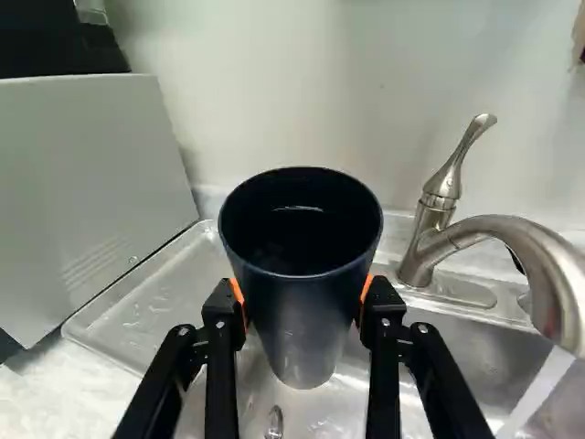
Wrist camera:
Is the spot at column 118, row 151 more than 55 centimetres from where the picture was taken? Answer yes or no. No
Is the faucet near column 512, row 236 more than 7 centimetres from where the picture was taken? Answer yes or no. Yes
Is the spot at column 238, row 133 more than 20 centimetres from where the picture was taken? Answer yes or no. Yes
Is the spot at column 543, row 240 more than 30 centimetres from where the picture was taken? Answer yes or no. No
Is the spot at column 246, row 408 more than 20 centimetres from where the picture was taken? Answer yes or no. Yes
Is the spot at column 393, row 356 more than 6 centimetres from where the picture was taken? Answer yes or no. Yes
